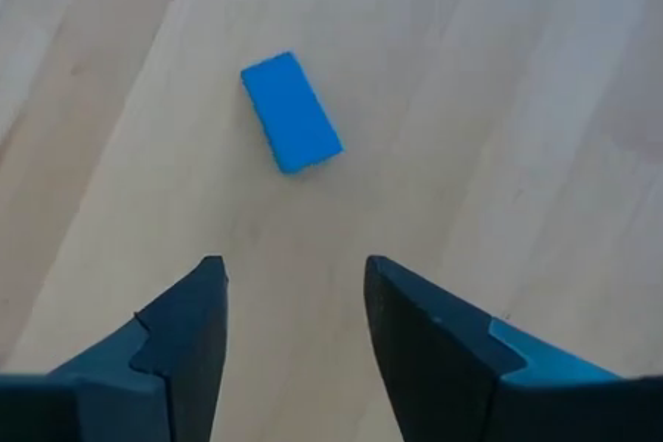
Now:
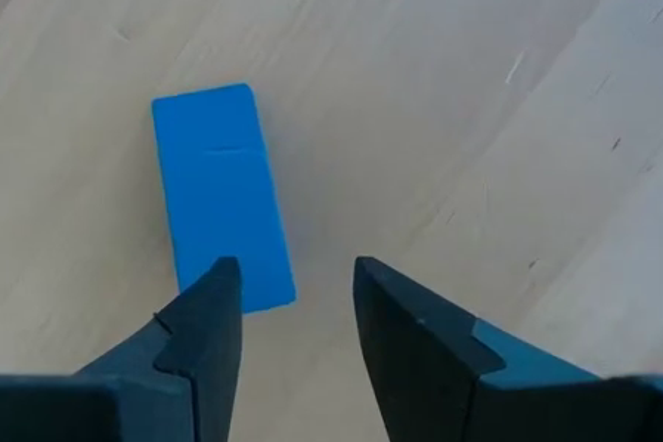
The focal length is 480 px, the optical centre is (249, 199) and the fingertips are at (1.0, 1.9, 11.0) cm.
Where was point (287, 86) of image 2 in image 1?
[314, 52]
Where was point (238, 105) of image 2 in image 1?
[289, 64]
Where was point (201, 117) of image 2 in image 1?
[274, 71]
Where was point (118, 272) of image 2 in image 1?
[238, 172]
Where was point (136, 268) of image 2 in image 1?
[247, 167]
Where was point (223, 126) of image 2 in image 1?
[283, 76]
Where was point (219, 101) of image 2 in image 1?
[277, 63]
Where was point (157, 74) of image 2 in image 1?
[241, 57]
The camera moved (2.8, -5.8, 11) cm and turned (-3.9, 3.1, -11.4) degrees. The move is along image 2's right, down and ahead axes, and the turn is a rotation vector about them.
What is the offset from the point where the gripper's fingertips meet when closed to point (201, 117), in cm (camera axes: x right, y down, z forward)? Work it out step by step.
Same point in image 1: (274, 71)
Lens distortion: small
Without the rotation = (274, 71) rotated by (3.9, -3.1, 11.4) degrees = (277, 41)
Disparity in x = 277 - 201 = 76 px
Pixels from centre = 277 - 249 = 28 px
Depth = (focal length · move right - pixels from centre · move ahead) / disparity = (480 · 2.8 - 28 · 11) / 76 = (1344 - 308) / 76 = 1036 / 76 = 13.6 cm
Right of the camera = (x - centre x) · depth / focal length = (201 - 249) · 13.6 / 480 = -1.4 cm
Down from the camera = (y - centre y) · depth / focal length = (117 - 199) · 13.6 / 480 = -2.3 cm
Offset = (right, down, depth) - fingertips = (-1.4, -2.3, 13.6) - (1.0, 1.9, 11.0) = (-2.4, -4.2, 2.6) cm
Would the fingertips close on that exact spot? no
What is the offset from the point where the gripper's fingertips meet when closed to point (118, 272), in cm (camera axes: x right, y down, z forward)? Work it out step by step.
Same point in image 1: (238, 172)
Lens distortion: small
Without the rotation = (238, 172) rotated by (3.9, -3.1, 11.4) degrees = (221, 135)
Disparity in y = 135 - 272 = -137 px
Pixels from centre = 135 - 199 = -64 px
Depth = (focal length · move down - pixels from centre · move ahead) / disparity = (480 · (-5.8) - (-64) · 11) / (-137) = (-2784 - (-704)) / (-137) = -2080 / (-137) = 15.2 cm
Right of the camera = (x - centre x) · depth / focal length = (118 - 249) · 15.2 / 480 = -4.1 cm
Down from the camera = (y - centre y) · depth / focal length = (272 - 199) · 15.2 / 480 = 2.3 cm
Offset = (right, down, depth) - fingertips = (-4.1, 2.3, 15.2) - (1.0, 1.9, 11.0) = (-5.1, 0.4, 4.2) cm
Would the fingertips close on that exact spot? no
